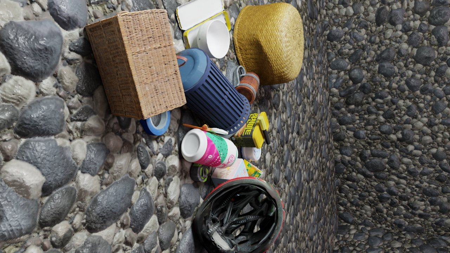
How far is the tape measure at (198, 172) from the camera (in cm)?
91.7
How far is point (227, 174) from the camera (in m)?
0.995
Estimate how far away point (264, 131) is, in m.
1.095
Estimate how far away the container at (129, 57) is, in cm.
62.4
